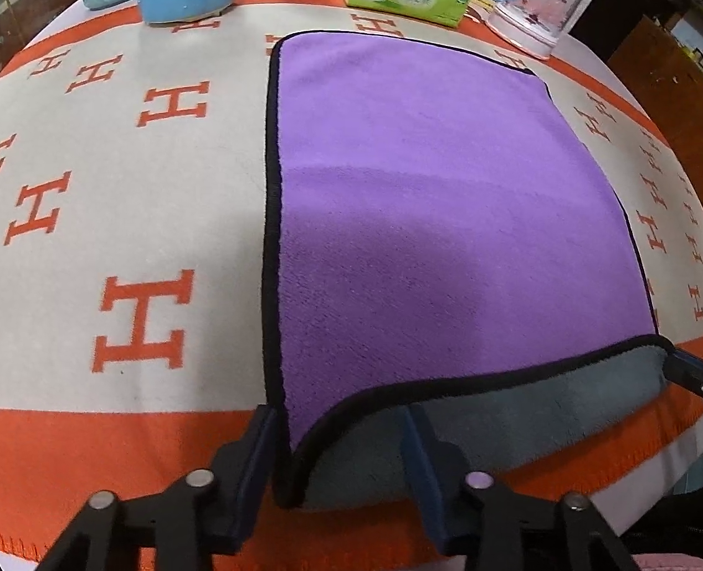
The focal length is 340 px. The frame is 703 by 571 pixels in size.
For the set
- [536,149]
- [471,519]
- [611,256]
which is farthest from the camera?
[536,149]

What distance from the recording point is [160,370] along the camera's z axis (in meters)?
0.122

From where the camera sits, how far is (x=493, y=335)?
0.510 feet

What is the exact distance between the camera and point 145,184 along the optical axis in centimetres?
15.4

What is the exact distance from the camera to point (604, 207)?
0.230 meters

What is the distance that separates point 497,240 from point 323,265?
0.328 feet

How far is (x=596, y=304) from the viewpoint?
0.183 metres

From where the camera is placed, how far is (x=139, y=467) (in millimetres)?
105

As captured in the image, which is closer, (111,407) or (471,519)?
(471,519)

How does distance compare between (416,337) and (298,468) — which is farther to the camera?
(416,337)

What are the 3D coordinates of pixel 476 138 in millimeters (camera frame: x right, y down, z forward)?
(87, -105, 212)

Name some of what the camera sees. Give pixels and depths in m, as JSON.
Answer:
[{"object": "purple towel", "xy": [436, 219], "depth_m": 0.174}, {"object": "grey underside", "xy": [502, 413], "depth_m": 0.135}]

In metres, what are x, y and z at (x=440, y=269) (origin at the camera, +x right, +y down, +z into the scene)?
(0.043, -0.008, 0.163)

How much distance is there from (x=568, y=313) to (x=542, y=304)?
23mm

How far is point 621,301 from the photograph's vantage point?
193 millimetres

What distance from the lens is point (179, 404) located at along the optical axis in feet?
0.390

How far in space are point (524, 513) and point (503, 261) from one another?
138mm

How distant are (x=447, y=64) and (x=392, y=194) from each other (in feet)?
0.596
